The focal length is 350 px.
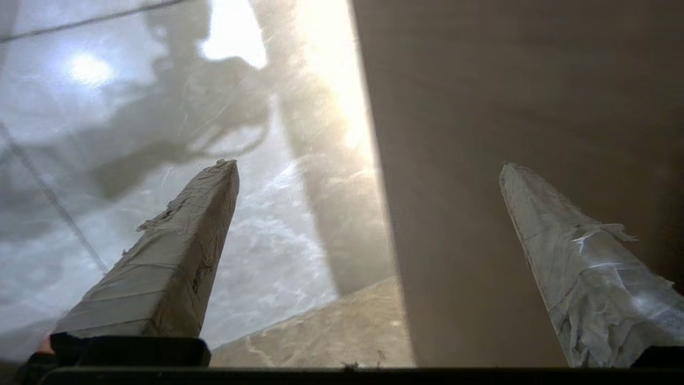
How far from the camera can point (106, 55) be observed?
0.370 m

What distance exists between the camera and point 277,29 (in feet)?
1.350

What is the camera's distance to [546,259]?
0.308 ft

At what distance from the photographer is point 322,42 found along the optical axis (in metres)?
0.437

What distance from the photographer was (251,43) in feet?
1.339

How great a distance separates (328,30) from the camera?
17.02 inches

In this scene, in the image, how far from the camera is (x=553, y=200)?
100 mm
